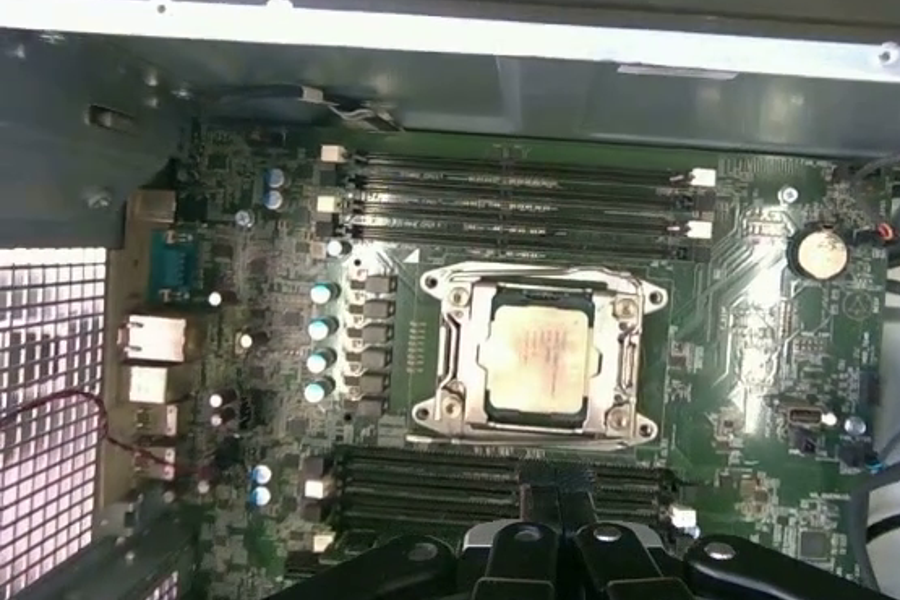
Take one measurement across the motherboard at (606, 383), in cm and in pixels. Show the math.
Actual size ≈ 29.1 cm
Opposite edges: (191, 373), (878, 391)
Size in pixels = √((878 − 191)² + (391 − 373)²) = 687 px
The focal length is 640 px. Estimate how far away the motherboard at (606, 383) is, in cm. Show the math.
Depth = focal length × actual size ÷ size in pixels = 640 × 29.1 ÷ 687 = 27.1 cm
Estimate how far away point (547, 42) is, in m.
0.122
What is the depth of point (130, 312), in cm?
25.1
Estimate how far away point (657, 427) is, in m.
0.273
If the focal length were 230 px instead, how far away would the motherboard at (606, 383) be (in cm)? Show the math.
Depth = focal length × actual size ÷ size in pixels = 230 × 29.1 ÷ 687 = 9.7 cm
